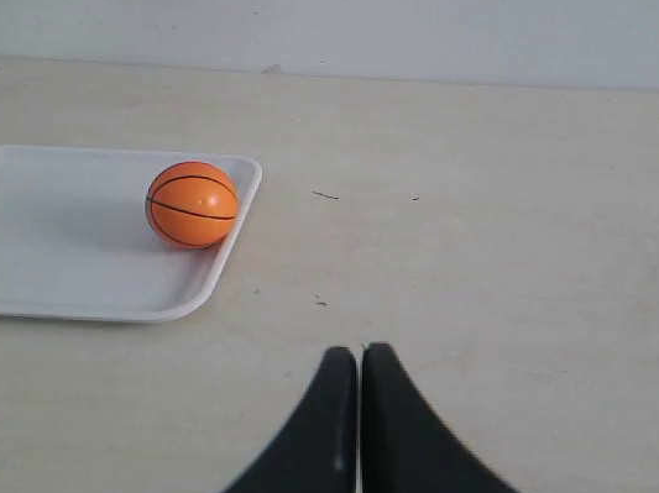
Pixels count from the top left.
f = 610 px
If I'm looking through this camera, how far away is the white tray at [38, 240]? about 0.439 m
Does the orange ball at [192, 204] measure less than 0.1 m from side to side? yes
Along the viewing direction, how far away is the orange ball at [192, 204]? about 0.392 m
